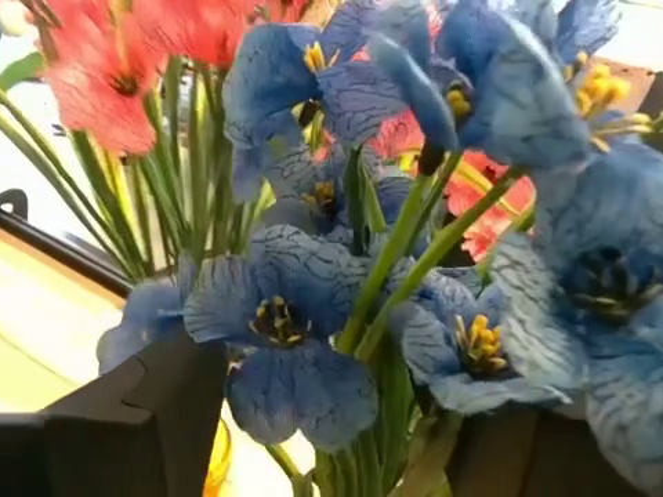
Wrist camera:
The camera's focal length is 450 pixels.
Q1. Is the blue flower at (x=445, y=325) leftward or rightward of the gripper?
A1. Looks like right.

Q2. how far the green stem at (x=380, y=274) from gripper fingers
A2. roughly 2.3 cm

